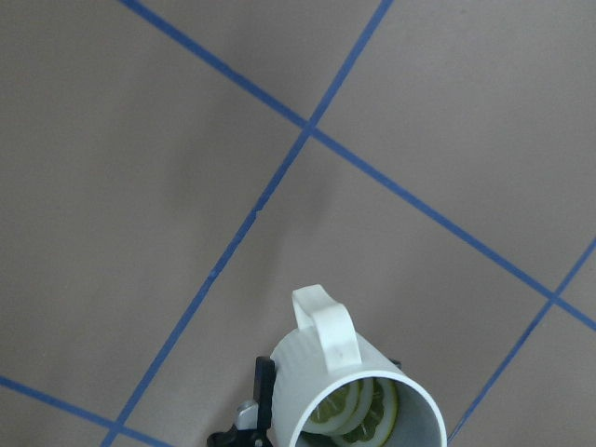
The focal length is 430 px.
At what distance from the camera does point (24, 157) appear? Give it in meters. Its depth is about 0.413 meters.
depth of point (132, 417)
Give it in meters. Point (132, 417) sits about 0.494 meters away.
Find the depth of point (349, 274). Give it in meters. Depth: 0.503 meters.
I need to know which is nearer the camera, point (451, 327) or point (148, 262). Going with point (148, 262).
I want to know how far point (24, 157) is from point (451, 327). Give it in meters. Approximately 0.510 meters.
